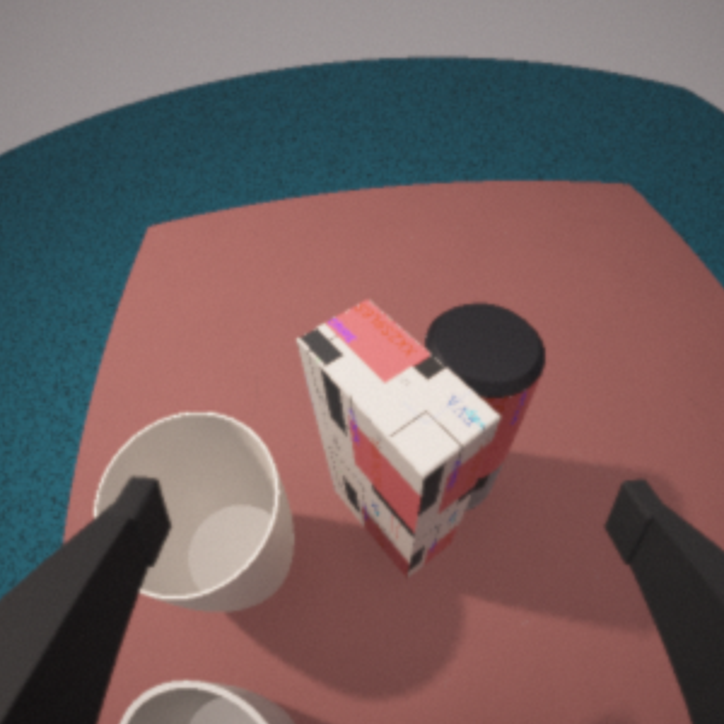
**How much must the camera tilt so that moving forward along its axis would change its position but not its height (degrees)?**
50

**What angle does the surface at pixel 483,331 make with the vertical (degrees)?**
90

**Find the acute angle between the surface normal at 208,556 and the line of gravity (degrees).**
0

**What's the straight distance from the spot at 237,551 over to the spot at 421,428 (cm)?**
17.2

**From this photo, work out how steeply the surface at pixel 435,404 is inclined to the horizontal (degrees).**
0

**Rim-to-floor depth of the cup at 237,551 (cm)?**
9.0

